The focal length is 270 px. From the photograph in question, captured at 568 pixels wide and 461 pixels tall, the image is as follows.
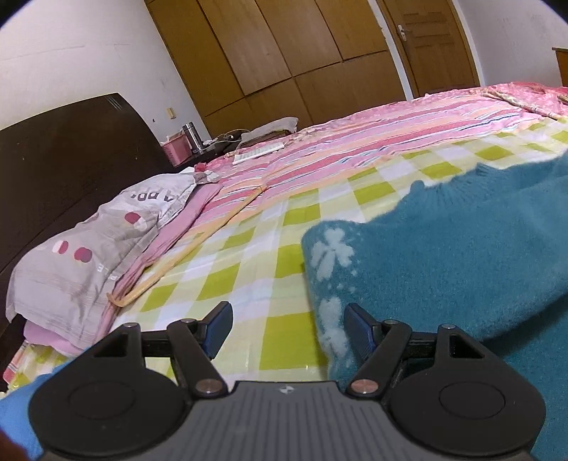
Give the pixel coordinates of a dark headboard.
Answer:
(64, 160)

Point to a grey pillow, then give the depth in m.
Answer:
(89, 255), 0.373 m

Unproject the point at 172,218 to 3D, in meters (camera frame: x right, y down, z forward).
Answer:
(-0.275, -0.072, 0.601)

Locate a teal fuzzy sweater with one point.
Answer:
(462, 255)

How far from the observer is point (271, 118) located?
195.7 cm

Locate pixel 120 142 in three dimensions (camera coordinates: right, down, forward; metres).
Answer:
(-0.725, -0.462, 0.933)

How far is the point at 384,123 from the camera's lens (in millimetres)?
681

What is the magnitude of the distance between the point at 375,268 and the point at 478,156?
12.53 inches

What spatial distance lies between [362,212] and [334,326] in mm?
206

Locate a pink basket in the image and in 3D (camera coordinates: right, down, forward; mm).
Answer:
[176,153], at (-584, -503, 1262)

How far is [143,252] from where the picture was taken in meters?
0.484

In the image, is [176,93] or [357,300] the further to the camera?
[176,93]

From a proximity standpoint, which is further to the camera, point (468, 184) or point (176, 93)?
point (176, 93)

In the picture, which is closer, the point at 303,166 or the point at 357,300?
the point at 357,300

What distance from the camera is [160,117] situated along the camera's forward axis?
1.452 metres

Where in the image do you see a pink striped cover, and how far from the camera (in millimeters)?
[355,142], 628 millimeters

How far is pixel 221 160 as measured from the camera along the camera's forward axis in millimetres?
1130

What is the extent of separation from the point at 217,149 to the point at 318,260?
1.194m

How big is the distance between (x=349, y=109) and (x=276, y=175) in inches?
63.00

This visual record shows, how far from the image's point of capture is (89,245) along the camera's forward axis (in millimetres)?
388

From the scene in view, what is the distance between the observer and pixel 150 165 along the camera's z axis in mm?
1083

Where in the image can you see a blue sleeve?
[14, 401]

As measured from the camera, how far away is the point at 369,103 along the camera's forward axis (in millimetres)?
1822
